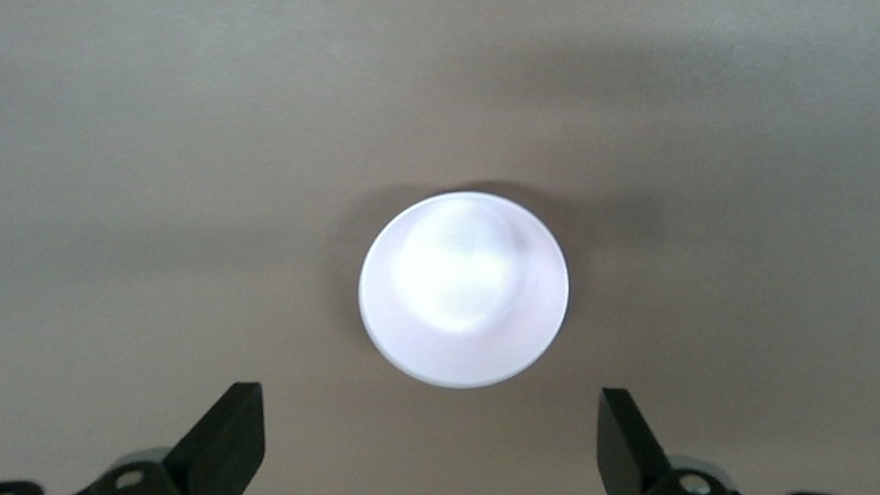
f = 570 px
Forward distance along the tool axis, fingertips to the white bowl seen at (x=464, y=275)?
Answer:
19.9 cm
